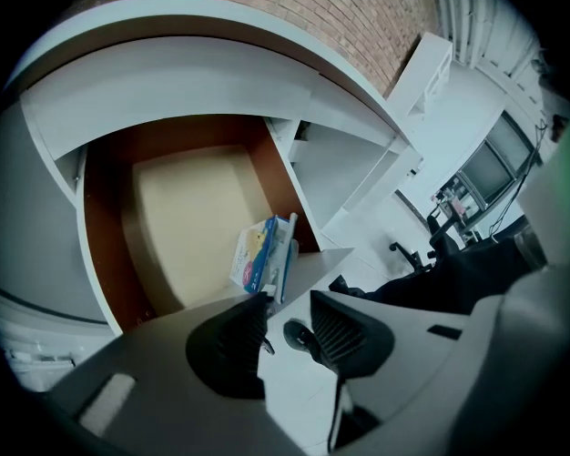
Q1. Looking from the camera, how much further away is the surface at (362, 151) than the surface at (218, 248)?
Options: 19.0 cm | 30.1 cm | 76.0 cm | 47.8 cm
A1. 30.1 cm

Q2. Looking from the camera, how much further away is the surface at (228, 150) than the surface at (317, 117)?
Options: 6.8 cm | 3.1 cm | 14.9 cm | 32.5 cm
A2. 6.8 cm

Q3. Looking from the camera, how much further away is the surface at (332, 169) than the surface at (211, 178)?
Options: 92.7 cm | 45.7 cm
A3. 45.7 cm

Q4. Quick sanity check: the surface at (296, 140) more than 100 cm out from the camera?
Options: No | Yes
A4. No

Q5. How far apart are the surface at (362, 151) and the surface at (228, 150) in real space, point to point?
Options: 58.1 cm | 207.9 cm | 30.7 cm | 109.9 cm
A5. 58.1 cm

